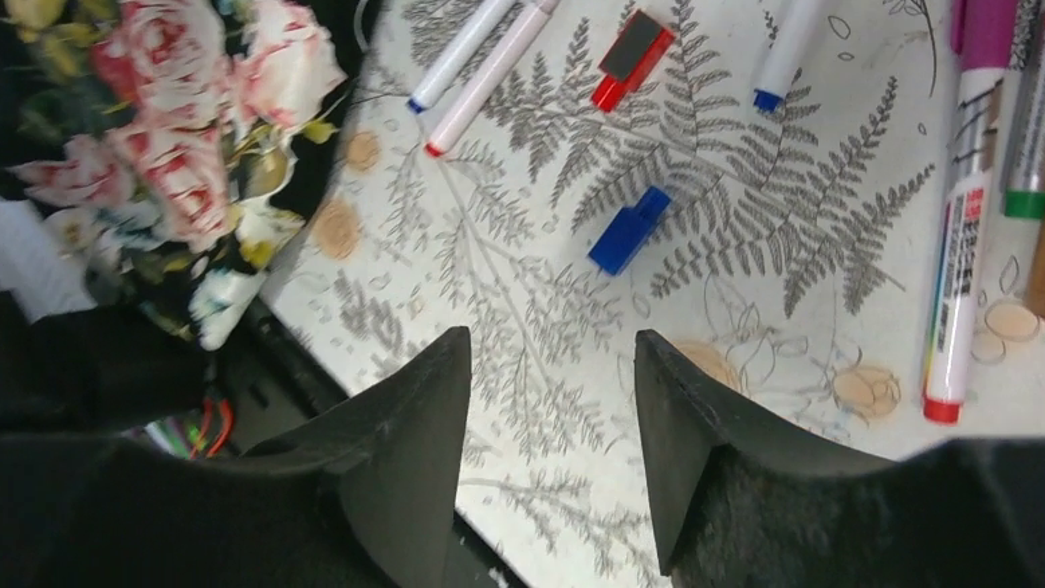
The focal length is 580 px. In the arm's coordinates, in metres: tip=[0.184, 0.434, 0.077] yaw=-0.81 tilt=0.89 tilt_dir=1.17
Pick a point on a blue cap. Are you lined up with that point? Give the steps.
Blue cap: at (631, 228)
Spot straight below the gripper: (637, 304)
Error right in the image ≈ 0.000 m
Error up in the image ≈ 0.028 m
Image right, in the arm's axes = (cos(yaw), sin(yaw)) = (cos(-0.81), sin(-0.81)) = (0.689, -0.724)
Image up, in the arm's axes = (-sin(yaw), cos(yaw)) = (0.724, 0.689)
Move = error right * image right + error up * image up = 0.000 * (0.689, -0.724) + 0.028 * (0.724, 0.689) = (0.020, 0.019) m
Target = tip + move = (0.184, 0.434) + (0.020, 0.019) = (0.204, 0.453) m
Distance to move = sqrt(0.020^2 + 0.019^2) = 0.028 m
Lined up (within 0.02 m)? 0.028 >= 0.02, so no
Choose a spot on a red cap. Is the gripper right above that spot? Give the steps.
Red cap: at (942, 412)
Spot straight below the gripper: (637, 304)
Error right in the image ≈ 0.095 m
Error up in the image ≈ -0.025 m
Image right, in the arm's axes = (cos(yaw), sin(yaw)) = (cos(-0.81), sin(-0.81)) = (0.689, -0.724)
Image up, in the arm's axes = (-sin(yaw), cos(yaw)) = (0.724, 0.689)
Move = error right * image right + error up * image up = 0.095 * (0.689, -0.724) + (-0.025) * (0.724, 0.689) = (0.047, -0.086) m
Target = tip + move = (0.184, 0.434) + (0.047, -0.086) = (0.231, 0.348) m
Distance to move = sqrt(0.047^2 + (-0.086)^2) = 0.098 m
Lined up (within 0.02 m)? 0.098 >= 0.02, so no
